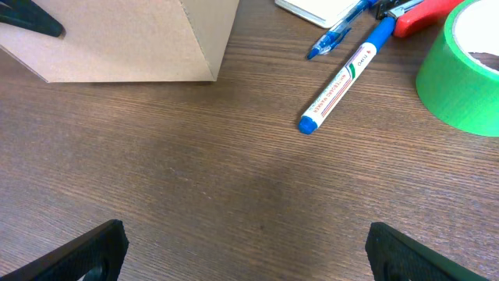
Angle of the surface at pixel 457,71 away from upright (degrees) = 2
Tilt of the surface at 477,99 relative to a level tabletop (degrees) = 90
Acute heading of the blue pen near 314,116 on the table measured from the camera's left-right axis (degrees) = 49
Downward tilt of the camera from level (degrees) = 59
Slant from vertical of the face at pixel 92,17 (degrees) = 4
